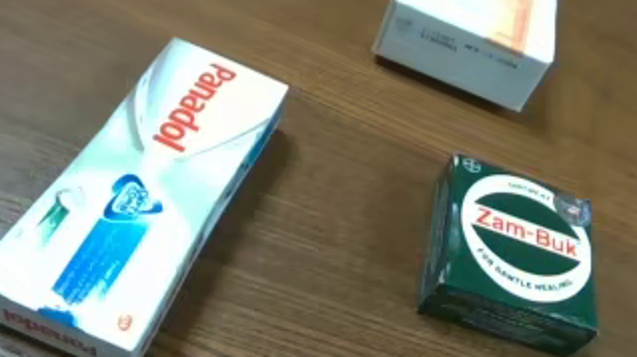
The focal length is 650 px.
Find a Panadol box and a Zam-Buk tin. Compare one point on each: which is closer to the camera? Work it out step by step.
Panadol box: pixel (133, 205), depth ≈ 20.0 cm
Zam-Buk tin: pixel (513, 253), depth ≈ 23.8 cm
Compare the depths: 20.0 < 23.8
Answer: Panadol box
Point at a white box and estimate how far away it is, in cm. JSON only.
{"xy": [471, 5], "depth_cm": 30.0}
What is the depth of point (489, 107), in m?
0.322
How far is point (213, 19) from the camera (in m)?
0.299
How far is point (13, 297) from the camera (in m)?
0.176
